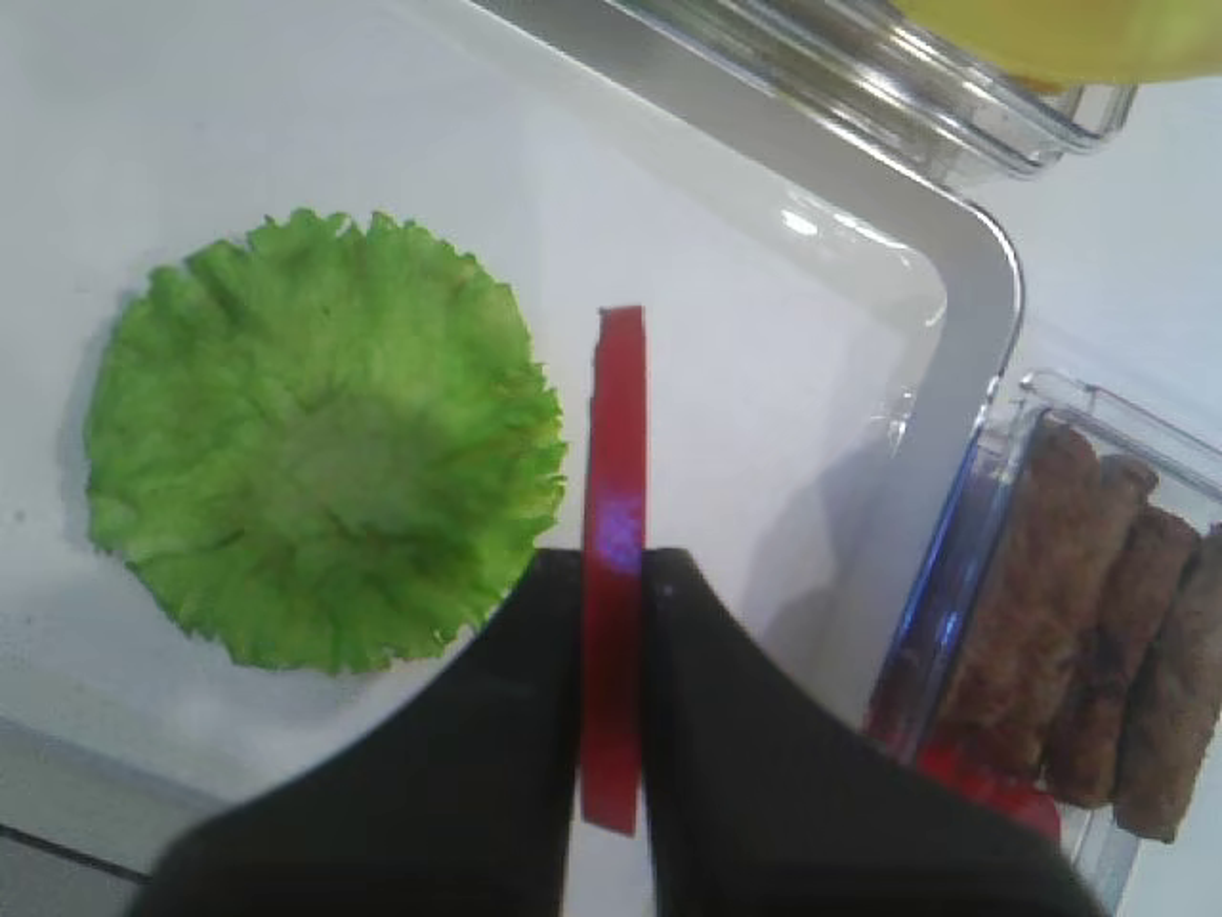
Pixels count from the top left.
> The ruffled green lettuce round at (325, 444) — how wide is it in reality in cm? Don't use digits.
Eleven centimetres.
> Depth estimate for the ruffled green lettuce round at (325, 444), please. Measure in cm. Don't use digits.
Twenty-three centimetres.
